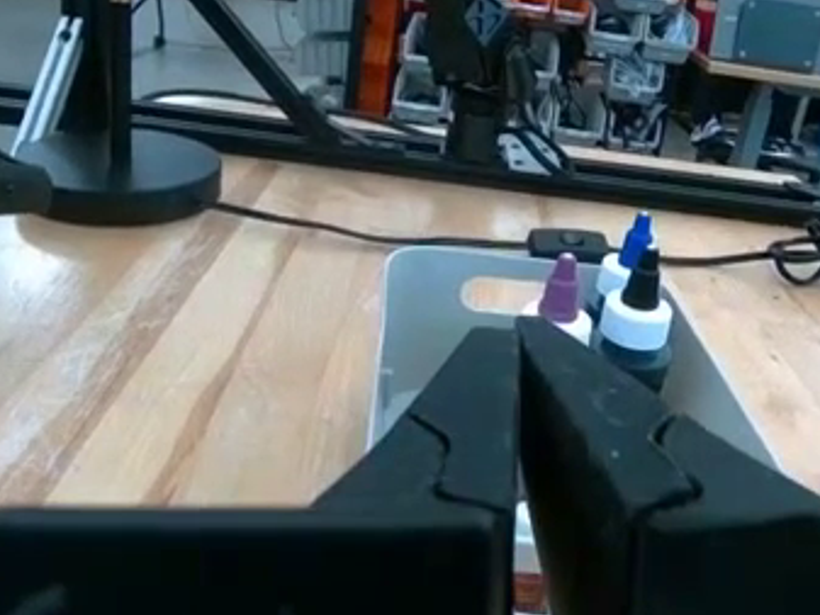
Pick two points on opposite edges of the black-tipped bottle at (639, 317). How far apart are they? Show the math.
Physical size ≈ 2.7 cm
Opposite edges: (602, 317), (670, 317)
Size in the image = 670 - 602 = 68 px
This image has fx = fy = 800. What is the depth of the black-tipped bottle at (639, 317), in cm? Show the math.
Depth = focal length × physical size / size in the image = 800 × 2.7 / 68 = 31.8 cm
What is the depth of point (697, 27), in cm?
219.4
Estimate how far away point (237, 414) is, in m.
0.38
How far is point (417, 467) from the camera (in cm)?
6.5
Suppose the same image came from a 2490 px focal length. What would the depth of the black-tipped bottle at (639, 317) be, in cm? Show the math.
Depth = focal length × physical size / size in the image = 2490 × 2.7 / 68 = 98.9 cm
